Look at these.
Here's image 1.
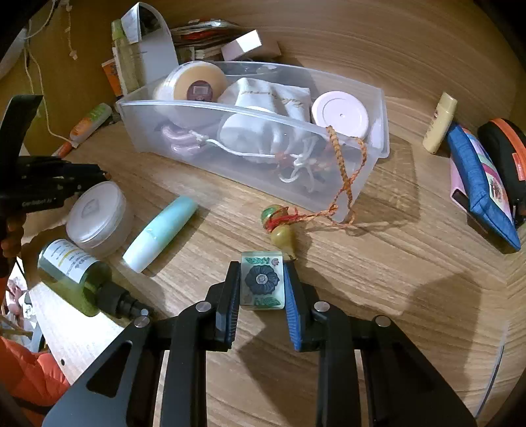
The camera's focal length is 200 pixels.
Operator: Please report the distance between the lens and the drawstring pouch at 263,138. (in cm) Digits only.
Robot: 12.2
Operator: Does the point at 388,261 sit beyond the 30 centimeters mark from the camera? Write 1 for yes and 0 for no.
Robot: 0
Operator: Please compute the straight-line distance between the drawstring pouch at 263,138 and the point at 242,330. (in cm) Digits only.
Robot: 11.9
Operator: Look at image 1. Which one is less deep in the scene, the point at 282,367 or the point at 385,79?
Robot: point at 282,367
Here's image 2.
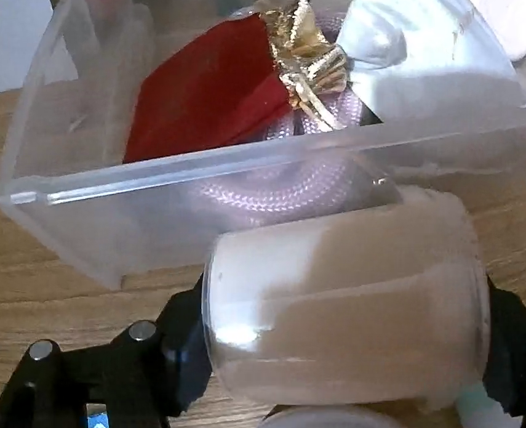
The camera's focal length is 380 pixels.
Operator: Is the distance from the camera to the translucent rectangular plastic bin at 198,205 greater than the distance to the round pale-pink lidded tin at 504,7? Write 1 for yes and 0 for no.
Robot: 0
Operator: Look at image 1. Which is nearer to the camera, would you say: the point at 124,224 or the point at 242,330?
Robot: point at 242,330
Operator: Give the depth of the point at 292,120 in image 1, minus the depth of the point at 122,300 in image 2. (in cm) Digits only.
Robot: -4.2
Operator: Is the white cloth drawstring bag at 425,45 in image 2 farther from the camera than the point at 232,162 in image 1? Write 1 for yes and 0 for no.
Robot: 0
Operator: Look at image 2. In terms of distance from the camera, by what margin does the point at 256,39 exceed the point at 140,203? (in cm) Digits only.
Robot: 4.6
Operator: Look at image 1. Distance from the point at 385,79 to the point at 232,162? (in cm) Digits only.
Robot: 28.7
